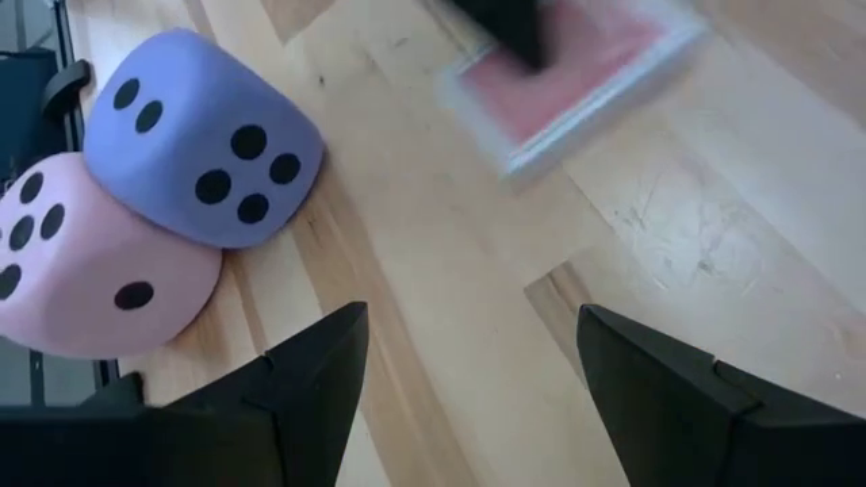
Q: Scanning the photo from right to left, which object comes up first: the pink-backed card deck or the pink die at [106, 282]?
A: The pink-backed card deck.
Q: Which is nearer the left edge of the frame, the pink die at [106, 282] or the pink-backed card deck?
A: The pink die.
